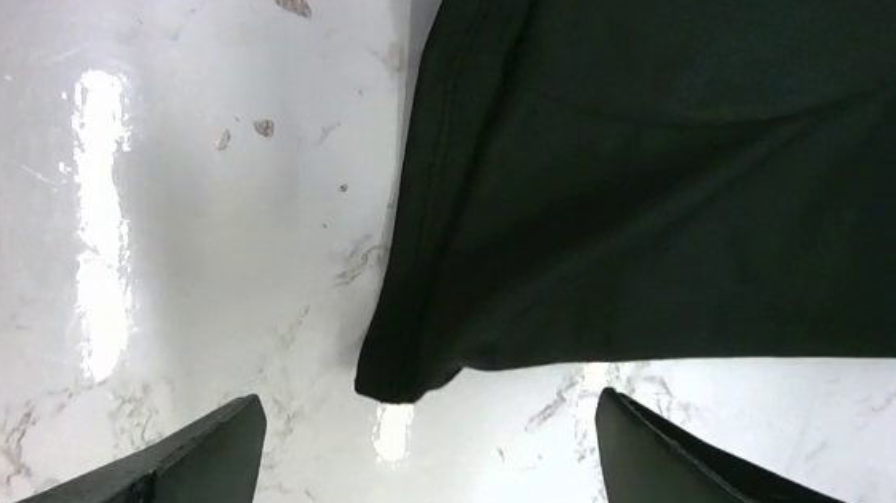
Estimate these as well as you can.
Is the black fabric @ (668, 158) positioned to the left or right of the gripper in this frame?
right
camera to the black fabric @ (668, 158) distance pls
Measure in cm. No need to be exact. Digits only.
21
